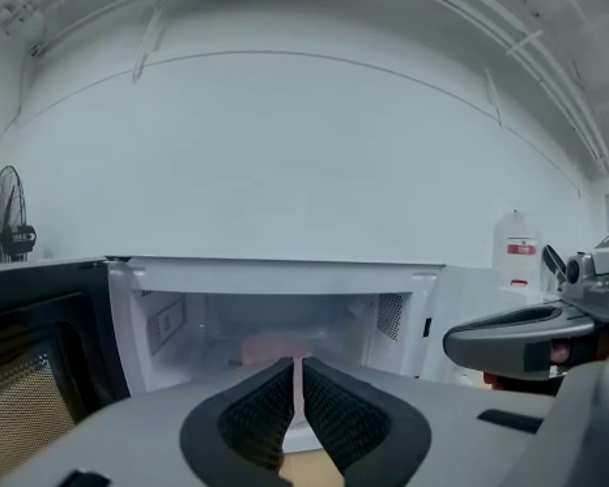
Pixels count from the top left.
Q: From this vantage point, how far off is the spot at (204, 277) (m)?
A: 0.150 meters
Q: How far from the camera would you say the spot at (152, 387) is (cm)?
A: 13.9 centimeters
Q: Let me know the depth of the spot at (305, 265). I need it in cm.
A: 16.5 centimeters
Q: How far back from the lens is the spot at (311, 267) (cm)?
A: 16.6 centimeters
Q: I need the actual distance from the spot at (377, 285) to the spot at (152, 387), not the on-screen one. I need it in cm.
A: 25.4 centimeters
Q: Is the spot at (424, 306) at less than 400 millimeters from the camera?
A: yep
